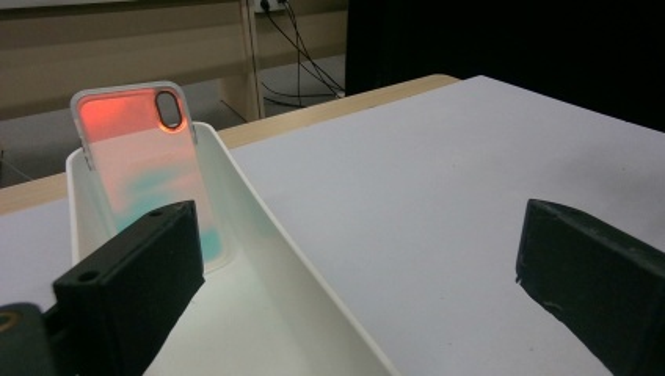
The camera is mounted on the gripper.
Prompt: How long would a straight line from the surface at (596,267) to the surface at (107,52) be?
1) 1.07 meters 2) 1.65 meters
Response: 2)

Prompt: What is the depth value of the surface at (107,52)?
1) 2.37 meters 2) 1.32 meters
Response: 2)

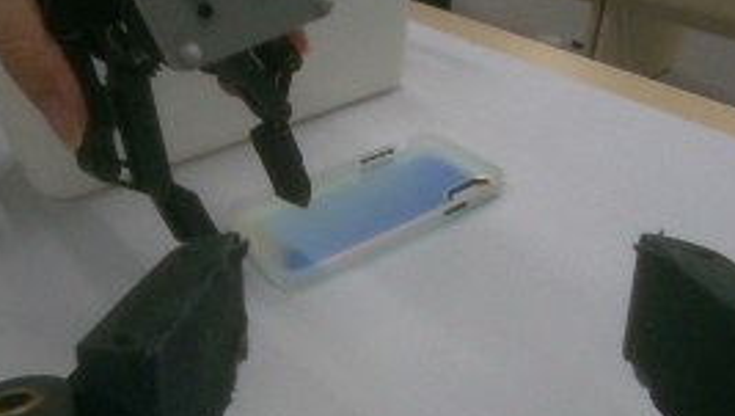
Prompt: How long would a straight line from the surface at (287,17) to the surface at (642,205) be?
1) 0.05 meters 2) 0.23 meters 3) 0.11 meters
Response: 2)

Prompt: What is the depth value of the surface at (287,17)?
1) 0.19 meters 2) 0.07 meters 3) 0.11 meters 4) 0.04 meters
Response: 1)

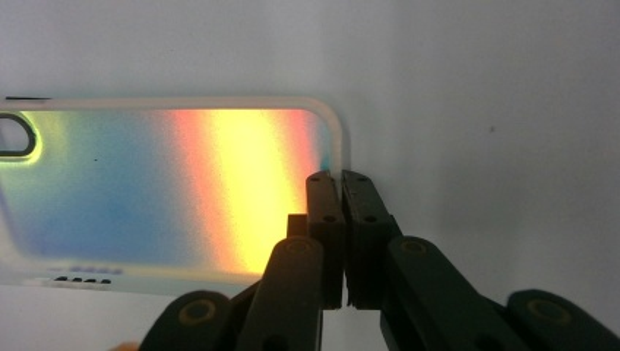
Prompt: How long would a straight line from the surface at (174,170) to the surface at (337,253) be?
1) 0.15 meters 2) 0.03 meters 3) 0.07 meters
Response: 3)

Prompt: What is the depth value of the surface at (337,253)?
1) 0.11 meters 2) 0.07 meters
Response: 2)

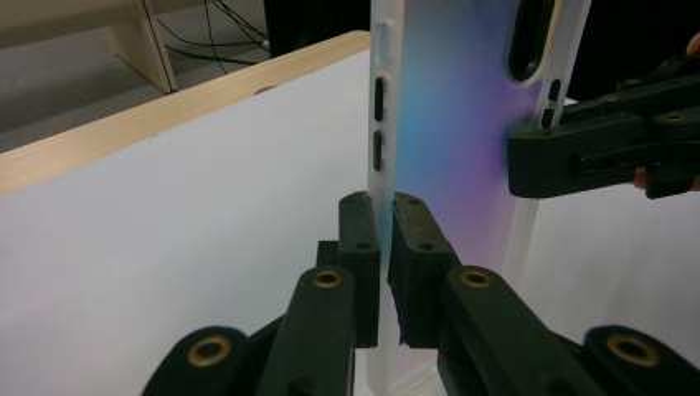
Prompt: How long would a straight line from the surface at (319,297) to the surface at (28,304) be?
1) 0.15 meters 2) 0.05 meters 3) 0.25 meters 4) 0.09 meters
Response: 3)

Prompt: What is the depth value of the surface at (661,254)?
1) 0.07 meters 2) 0.14 meters 3) 0.04 meters 4) 0.28 meters
Response: 4)

